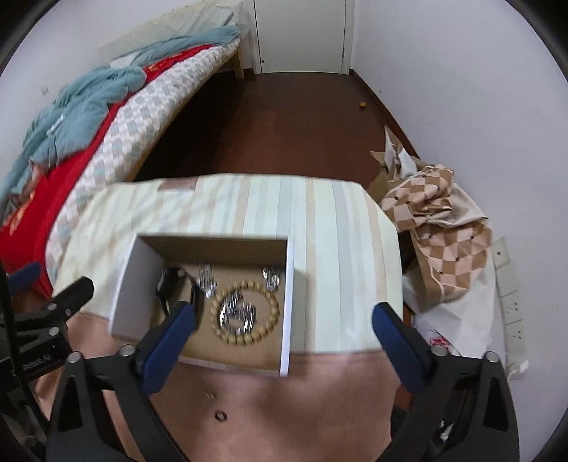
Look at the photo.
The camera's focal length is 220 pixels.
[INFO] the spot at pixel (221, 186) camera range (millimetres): 319
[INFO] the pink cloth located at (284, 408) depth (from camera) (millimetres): 180
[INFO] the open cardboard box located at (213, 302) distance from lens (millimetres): 236
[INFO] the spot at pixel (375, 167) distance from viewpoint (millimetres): 970
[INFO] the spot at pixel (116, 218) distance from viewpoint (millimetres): 305
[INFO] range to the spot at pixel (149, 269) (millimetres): 228
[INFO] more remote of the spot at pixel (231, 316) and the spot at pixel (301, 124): spot at pixel (301, 124)
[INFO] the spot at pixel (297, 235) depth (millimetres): 276
